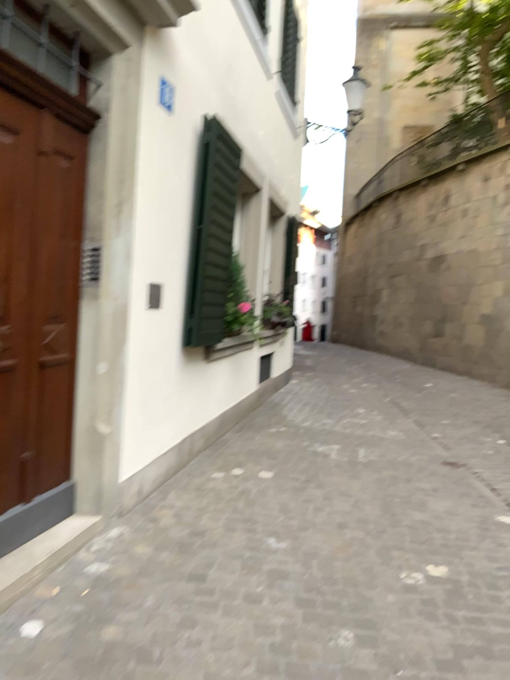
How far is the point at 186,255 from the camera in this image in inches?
142

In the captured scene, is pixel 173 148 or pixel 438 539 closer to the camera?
pixel 438 539

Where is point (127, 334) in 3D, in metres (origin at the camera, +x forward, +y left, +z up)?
(2.96, 0.66, -0.01)

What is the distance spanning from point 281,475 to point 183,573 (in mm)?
1539

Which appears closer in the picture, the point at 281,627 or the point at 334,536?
the point at 281,627

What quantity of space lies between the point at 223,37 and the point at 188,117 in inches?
49.4

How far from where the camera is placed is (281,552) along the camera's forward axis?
2.80 metres

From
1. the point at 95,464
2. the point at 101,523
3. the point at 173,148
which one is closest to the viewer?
the point at 101,523

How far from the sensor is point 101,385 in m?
2.89

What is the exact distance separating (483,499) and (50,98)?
3.29 metres

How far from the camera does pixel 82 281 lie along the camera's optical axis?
2.72 metres

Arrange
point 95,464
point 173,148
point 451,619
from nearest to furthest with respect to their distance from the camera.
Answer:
point 451,619 → point 95,464 → point 173,148

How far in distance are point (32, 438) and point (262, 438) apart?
2615mm

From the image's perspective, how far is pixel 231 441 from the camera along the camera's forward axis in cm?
459

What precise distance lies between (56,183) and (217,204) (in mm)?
1495

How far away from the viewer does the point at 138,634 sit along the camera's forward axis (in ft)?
6.70

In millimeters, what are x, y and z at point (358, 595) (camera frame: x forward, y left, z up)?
(2469, -453, -1136)

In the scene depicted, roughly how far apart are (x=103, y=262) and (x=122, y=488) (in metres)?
1.21

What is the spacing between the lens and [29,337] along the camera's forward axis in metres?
2.38

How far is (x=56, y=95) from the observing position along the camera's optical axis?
2377 mm

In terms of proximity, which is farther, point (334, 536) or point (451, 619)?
point (334, 536)

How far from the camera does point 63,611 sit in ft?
7.05

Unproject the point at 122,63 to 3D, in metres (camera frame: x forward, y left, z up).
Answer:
(2.80, 0.65, 1.32)
